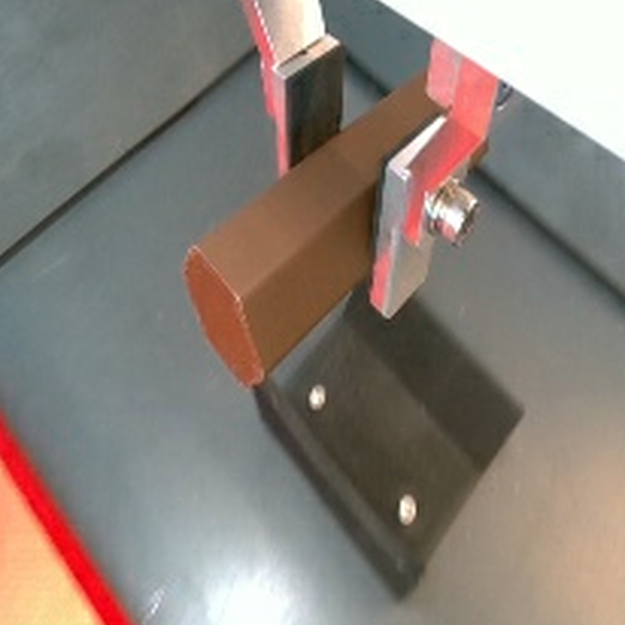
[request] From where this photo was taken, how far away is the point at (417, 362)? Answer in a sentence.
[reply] It's about 30.2 centimeters away.
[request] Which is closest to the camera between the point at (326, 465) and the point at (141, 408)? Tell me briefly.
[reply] Going with the point at (326, 465).
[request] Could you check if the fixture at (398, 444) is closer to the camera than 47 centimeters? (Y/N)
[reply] Y
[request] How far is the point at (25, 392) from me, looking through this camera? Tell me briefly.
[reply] 32.4 centimeters, roughly.
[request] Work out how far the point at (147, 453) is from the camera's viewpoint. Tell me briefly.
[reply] Around 30.5 centimeters.
